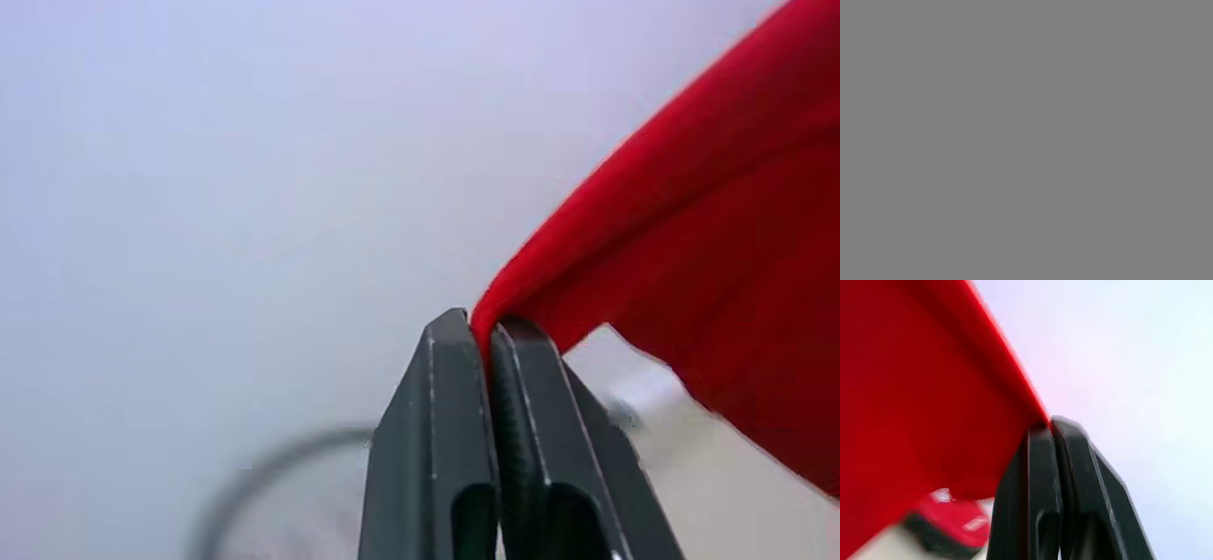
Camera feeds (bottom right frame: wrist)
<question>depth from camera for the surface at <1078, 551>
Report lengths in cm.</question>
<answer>approx. 6.2 centimeters</answer>
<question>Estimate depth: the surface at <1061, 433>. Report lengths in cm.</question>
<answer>approx. 7.6 centimeters</answer>
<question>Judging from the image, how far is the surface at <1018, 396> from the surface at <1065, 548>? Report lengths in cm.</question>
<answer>approx. 4.4 centimeters</answer>
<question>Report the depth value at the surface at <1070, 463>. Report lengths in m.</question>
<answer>approx. 0.066 meters</answer>
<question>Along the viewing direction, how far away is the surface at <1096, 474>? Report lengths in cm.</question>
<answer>approx. 6.4 centimeters</answer>
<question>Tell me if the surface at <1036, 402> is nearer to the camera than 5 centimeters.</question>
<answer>nope</answer>
